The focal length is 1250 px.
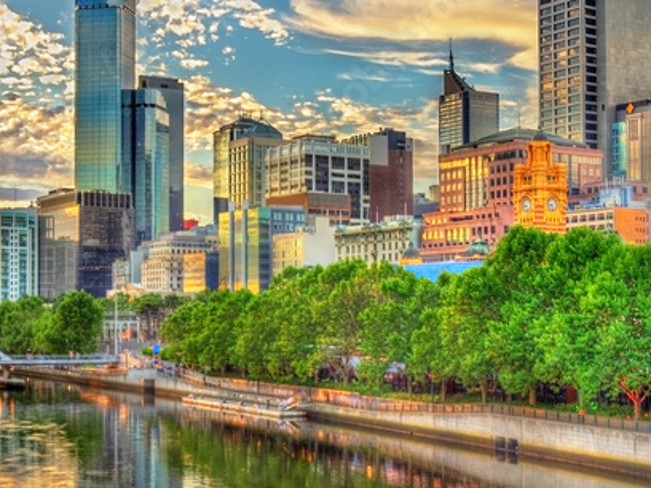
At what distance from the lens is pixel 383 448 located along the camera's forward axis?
252 feet

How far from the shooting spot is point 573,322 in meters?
67.6

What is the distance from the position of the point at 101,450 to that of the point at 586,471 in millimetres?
31477

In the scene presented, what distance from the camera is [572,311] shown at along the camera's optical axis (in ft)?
229

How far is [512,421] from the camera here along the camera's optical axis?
7059cm

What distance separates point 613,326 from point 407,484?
13477 mm

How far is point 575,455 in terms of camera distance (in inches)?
2557

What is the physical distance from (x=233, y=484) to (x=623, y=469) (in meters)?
19.6

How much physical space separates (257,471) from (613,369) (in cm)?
2009

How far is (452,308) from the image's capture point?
7968 centimetres

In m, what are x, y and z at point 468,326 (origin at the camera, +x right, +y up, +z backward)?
(8.81, -5.10, -77.31)

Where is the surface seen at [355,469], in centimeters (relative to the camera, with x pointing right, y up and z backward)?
(161, -1246, -6857)

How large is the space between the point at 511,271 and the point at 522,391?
7870mm

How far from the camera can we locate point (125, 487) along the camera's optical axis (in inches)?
2463

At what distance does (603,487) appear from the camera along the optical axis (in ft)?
194

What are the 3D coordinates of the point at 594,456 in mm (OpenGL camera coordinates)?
(13599, -10804, -63417)

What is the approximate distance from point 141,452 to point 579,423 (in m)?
28.4

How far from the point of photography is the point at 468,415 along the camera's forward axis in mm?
74896
